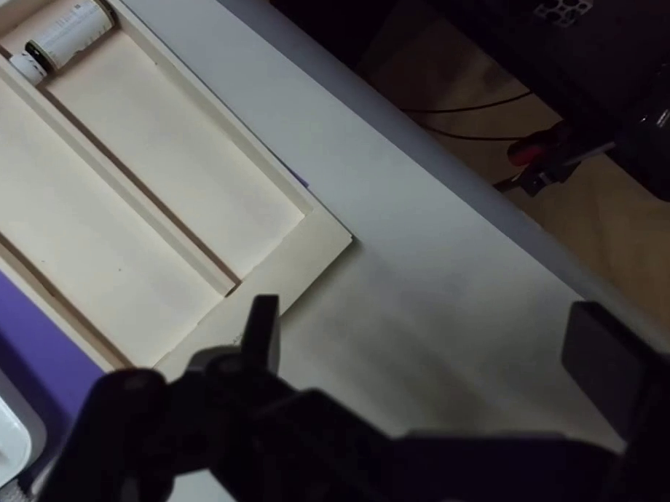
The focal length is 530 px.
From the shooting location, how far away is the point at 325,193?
1.397 ft

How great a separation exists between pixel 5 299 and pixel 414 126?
336 millimetres

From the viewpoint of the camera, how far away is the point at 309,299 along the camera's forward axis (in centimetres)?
40.9

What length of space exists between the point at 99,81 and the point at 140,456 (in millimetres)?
372

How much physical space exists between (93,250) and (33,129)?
96mm

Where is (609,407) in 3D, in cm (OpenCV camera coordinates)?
(7.0, 4.0, 13.7)

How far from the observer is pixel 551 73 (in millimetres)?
419

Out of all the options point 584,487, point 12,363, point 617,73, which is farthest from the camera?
point 617,73

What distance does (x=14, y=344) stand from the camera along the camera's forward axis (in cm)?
35.1

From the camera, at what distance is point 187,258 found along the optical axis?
14.97 inches

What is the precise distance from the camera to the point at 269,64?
16.95 inches

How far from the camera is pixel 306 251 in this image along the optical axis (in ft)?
1.261

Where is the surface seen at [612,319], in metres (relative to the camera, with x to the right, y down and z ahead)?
(0.075, 0.018, 0.145)

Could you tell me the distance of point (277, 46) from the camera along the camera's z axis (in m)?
0.435

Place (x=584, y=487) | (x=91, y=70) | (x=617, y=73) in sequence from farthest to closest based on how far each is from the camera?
1. (x=617, y=73)
2. (x=91, y=70)
3. (x=584, y=487)

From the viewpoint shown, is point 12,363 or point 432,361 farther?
point 432,361

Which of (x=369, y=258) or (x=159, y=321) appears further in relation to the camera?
(x=369, y=258)

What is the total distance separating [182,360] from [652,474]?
311 millimetres

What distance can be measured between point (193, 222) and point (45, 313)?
0.115 m

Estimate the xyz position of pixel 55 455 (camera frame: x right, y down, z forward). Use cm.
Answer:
(-18.4, 13.5, 34.7)

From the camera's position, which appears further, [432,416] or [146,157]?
[432,416]

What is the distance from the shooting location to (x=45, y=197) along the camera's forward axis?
1.215ft

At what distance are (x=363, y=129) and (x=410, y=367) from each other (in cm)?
19.8
